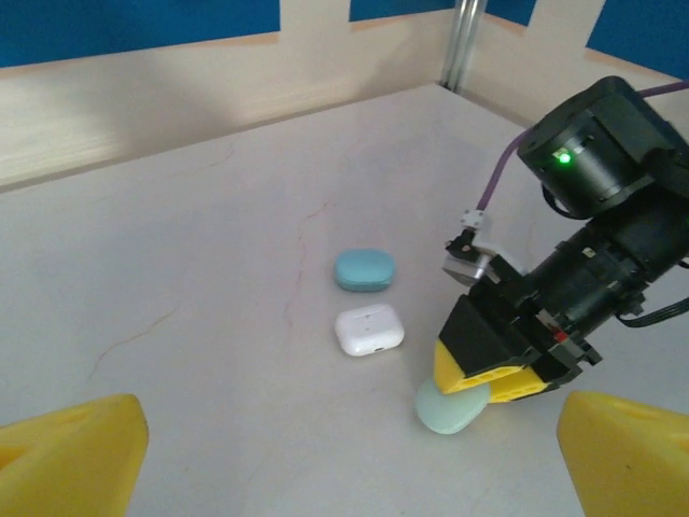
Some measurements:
(1) Which one is more in the foreground, the green case at column 452, row 405 or the white case at column 368, row 329?
[A] the green case
[B] the white case
Solution: A
(2) Okay, the surface at column 76, row 492 versus the surface at column 518, row 389: which one's closer to the camera?
[A] the surface at column 518, row 389
[B] the surface at column 76, row 492
Solution: B
(3) The surface at column 200, row 40 or the surface at column 300, row 325: which one is farther away from the camera?
[A] the surface at column 300, row 325
[B] the surface at column 200, row 40
Solution: B
(4) From the camera, how far is the blue case at column 365, row 270?
[A] 0.242m
[B] 0.413m
[C] 0.703m
[D] 0.142m
Solution: B
(5) What's the depth of the surface at column 495, row 341 in this frame?
[A] 0.273m
[B] 0.544m
[C] 2.155m
[D] 1.083m
Solution: A
(6) Please give distance of the green case at column 452, row 405 from the white case at column 368, row 329.
[A] 0.046m
[B] 0.093m
Solution: B
(7) Find the depth of the surface at column 126, row 191.
[A] 0.798m
[B] 0.514m
Solution: B
(8) I want to know how far the surface at column 538, row 101 is from the camera.
[A] 0.164m
[B] 0.769m
[C] 0.355m
Solution: B
